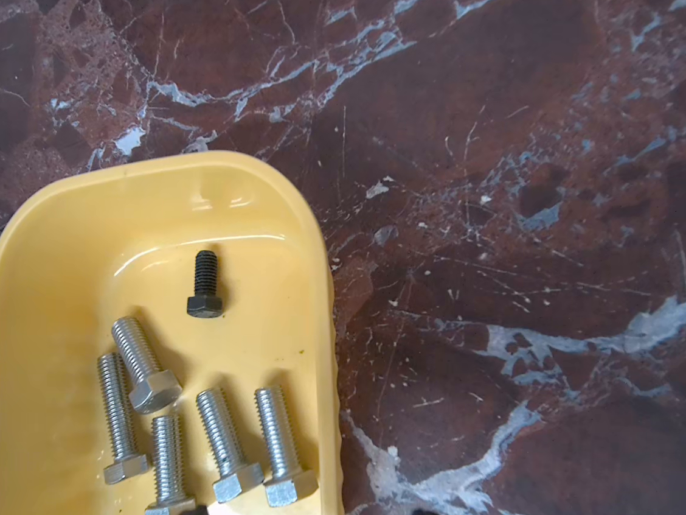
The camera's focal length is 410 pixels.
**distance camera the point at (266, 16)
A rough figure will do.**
approx. 24 centimetres

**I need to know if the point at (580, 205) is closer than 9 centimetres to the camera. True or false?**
false

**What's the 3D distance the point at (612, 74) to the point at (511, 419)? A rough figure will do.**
approx. 15 centimetres

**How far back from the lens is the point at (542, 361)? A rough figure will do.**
approx. 19 centimetres

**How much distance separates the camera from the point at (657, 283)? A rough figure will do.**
approx. 19 centimetres

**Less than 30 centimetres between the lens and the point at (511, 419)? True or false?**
true

